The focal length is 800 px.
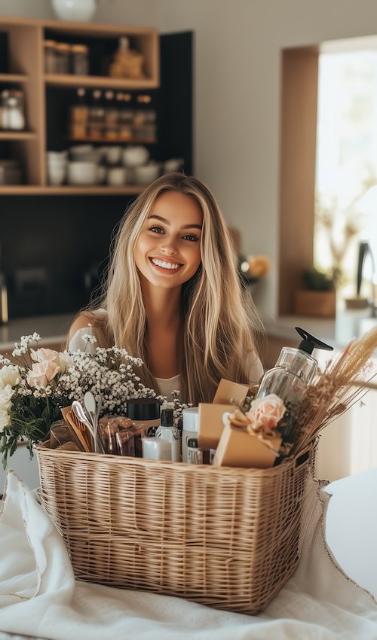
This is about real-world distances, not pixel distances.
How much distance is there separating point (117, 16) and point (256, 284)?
1574 mm

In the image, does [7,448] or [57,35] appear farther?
[57,35]

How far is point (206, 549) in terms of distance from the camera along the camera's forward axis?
1.03m

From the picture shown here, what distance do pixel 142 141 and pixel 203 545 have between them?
3.27m

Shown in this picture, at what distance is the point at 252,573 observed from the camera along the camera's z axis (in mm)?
1027

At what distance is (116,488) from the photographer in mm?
1045

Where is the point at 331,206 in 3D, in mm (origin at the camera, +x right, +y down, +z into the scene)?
(899, -714, 5008)

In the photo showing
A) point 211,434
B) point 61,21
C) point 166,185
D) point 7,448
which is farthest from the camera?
point 61,21

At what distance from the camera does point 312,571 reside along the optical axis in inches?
46.8

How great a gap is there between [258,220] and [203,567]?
306 centimetres

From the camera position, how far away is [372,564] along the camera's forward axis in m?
1.35

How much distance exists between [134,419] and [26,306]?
3043 millimetres

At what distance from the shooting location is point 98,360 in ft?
4.53

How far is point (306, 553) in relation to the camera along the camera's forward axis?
122cm

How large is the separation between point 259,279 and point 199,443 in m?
2.98

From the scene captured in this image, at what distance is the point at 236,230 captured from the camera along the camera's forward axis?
3990 millimetres

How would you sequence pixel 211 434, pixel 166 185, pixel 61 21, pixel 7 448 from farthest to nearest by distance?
1. pixel 61 21
2. pixel 166 185
3. pixel 7 448
4. pixel 211 434

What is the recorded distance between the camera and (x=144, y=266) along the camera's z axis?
1719 mm

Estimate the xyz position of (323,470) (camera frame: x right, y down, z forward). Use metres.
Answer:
(0.39, 0.44, 2.32)

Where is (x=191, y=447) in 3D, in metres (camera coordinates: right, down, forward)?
(0.00, 0.17, 1.04)

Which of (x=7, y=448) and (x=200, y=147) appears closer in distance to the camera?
(x=7, y=448)

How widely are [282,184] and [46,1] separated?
57.1 inches

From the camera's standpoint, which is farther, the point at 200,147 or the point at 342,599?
the point at 200,147
